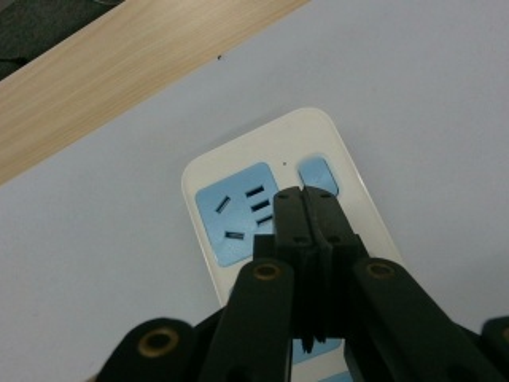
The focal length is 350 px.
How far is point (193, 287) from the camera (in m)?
0.170
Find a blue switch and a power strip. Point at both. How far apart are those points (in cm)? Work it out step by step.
Blue switch: pixel (314, 171), depth ≈ 14.0 cm
Power strip: pixel (291, 155), depth ≈ 14.3 cm
Gap in the image plane ≈ 1.1 cm
Depth gap = 14.3 − 14.0 = 0.3 cm
Straight-line distance = √(gap in the image plane² + depth gap²) = √(1.1² + 0.3²) = 1.1 cm
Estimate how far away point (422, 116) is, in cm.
16.4
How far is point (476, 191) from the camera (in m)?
0.152
